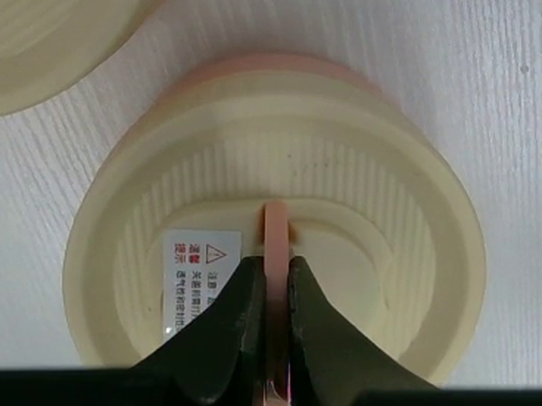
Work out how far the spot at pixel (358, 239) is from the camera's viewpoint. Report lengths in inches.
6.0

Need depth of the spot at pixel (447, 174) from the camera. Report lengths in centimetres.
14.5

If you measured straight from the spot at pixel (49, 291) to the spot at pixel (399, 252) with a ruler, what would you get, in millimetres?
150

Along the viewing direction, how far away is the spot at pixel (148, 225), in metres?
0.155

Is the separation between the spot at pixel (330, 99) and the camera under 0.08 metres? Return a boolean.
false

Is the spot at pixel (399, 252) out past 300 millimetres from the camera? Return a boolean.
false

